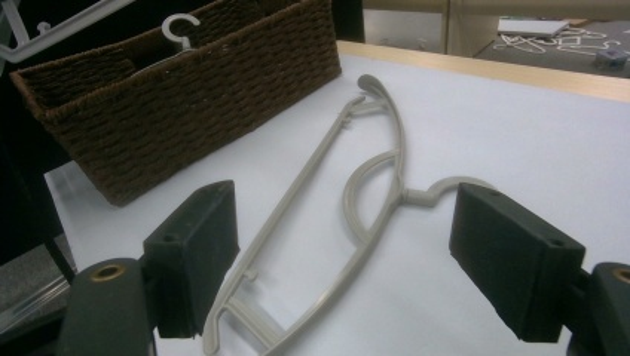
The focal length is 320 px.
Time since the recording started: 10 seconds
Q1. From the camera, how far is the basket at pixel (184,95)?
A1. Roughly 37.2 cm

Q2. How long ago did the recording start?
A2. 10 seconds

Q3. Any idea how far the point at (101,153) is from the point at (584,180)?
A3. Roughly 45.9 cm

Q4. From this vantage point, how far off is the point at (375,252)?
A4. Roughly 25.8 cm

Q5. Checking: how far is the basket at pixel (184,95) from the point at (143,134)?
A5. Roughly 6.3 cm

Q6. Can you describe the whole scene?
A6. A pale plastic clothes hanger lies on a white surface between two dark gripper fingers. A brown woven basket with a hanger hook showing above its rim sits at the upper left. More hangers appear to be scattered in the background at the upper right.

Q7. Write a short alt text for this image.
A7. A gripper above a plastic clothes hanger on a white tabletop near a wicker basket.

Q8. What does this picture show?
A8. A robot gripper's dark fingers reach toward a light grey plastic hanger lying on a white surface, with a brown woven basket behind it.

